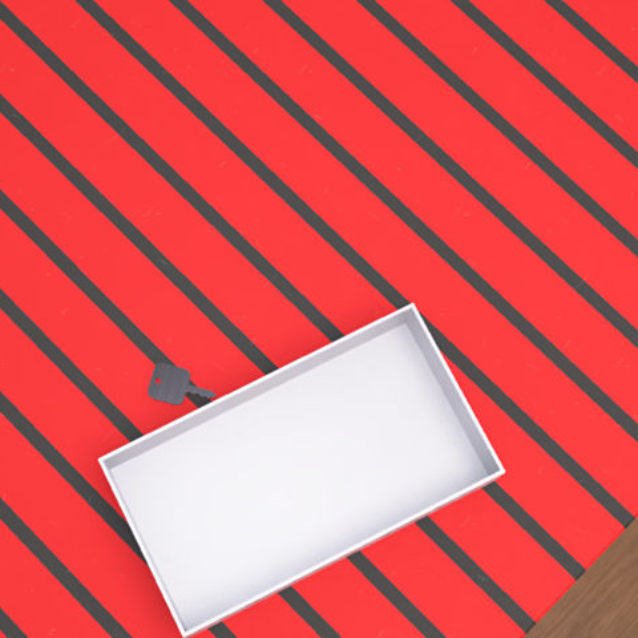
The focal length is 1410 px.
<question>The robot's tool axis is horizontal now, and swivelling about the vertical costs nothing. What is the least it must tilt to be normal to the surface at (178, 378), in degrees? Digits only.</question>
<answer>90</answer>
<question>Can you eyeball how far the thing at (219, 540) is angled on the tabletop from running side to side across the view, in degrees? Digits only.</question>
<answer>27</answer>
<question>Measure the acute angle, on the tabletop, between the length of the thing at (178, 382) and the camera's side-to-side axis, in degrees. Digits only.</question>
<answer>15</answer>
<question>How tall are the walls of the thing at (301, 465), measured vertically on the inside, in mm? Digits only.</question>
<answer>47</answer>
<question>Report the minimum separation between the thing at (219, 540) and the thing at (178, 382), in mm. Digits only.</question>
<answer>11</answer>
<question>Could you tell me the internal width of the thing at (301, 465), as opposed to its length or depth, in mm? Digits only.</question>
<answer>128</answer>
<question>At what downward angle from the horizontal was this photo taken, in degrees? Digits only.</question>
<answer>76</answer>
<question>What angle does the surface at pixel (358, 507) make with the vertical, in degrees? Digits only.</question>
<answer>90</answer>
